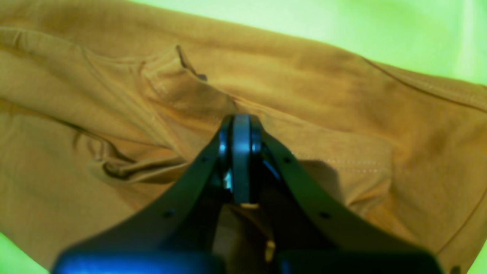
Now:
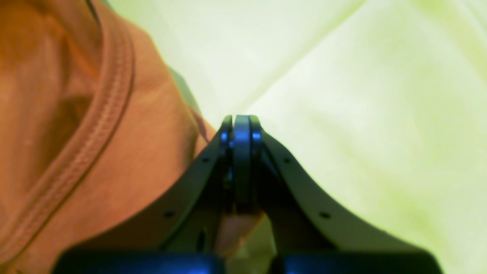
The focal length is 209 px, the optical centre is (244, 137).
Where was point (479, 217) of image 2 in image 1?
out of view
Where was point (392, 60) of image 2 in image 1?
out of view
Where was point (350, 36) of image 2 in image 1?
out of view
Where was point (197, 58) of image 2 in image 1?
out of view
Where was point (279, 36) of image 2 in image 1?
out of view
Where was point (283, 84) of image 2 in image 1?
out of view
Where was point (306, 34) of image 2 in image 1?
out of view
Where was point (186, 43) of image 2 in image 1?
out of view
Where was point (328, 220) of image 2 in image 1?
on the gripper
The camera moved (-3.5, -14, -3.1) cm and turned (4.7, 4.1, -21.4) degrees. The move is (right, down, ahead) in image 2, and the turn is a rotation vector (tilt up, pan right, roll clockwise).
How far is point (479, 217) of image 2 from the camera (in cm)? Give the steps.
Match in image 1: out of view, so can't triangulate
Estimated depth ≈ 15.2 cm
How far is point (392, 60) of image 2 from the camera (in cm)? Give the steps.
Match in image 1: out of view, so can't triangulate
Estimated depth ≈ 14.9 cm
